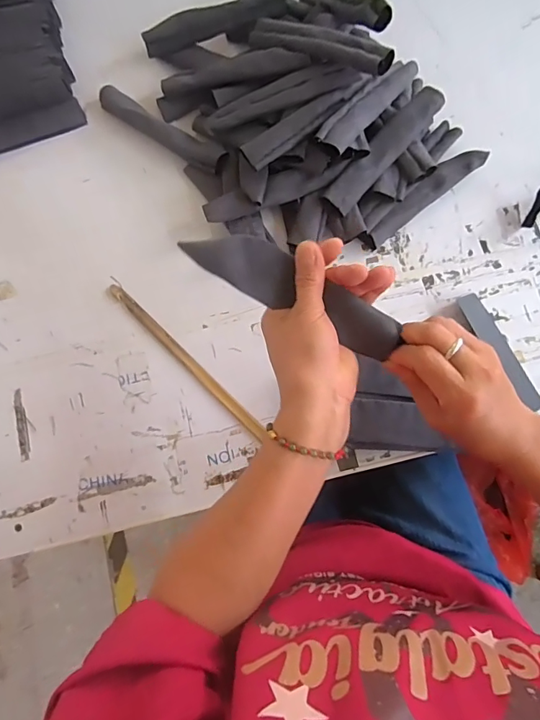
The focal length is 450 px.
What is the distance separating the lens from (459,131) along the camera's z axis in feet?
1.84

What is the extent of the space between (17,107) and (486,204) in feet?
1.98

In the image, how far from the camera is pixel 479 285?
1.777ft

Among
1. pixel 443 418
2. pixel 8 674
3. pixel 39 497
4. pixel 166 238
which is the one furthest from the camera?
pixel 8 674

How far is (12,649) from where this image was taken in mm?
1178

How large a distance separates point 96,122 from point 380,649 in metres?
0.65

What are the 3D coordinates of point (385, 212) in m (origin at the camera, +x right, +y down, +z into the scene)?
(0.137, -0.176, 0.536)

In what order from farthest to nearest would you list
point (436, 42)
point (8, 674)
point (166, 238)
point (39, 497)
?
1. point (8, 674)
2. point (436, 42)
3. point (166, 238)
4. point (39, 497)

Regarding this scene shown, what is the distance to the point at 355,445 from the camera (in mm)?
480

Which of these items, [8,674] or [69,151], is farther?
[8,674]

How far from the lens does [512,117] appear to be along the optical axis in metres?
0.58

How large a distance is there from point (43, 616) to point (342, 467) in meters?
1.11

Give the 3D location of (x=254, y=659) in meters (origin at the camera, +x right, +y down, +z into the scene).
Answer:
(-0.009, 0.183, 0.274)

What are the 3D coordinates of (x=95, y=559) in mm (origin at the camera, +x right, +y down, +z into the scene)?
(-466, 532, 1200)

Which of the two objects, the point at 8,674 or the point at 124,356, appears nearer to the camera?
the point at 124,356

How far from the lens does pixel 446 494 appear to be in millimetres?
562

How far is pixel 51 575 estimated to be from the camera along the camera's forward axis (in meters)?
1.20

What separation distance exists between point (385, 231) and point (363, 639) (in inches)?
16.85

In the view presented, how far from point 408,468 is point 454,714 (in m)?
0.33

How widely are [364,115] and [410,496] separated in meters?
0.45

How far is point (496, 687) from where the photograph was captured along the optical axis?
0.25 meters

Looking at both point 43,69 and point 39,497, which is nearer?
point 39,497

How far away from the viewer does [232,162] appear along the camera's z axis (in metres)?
0.55
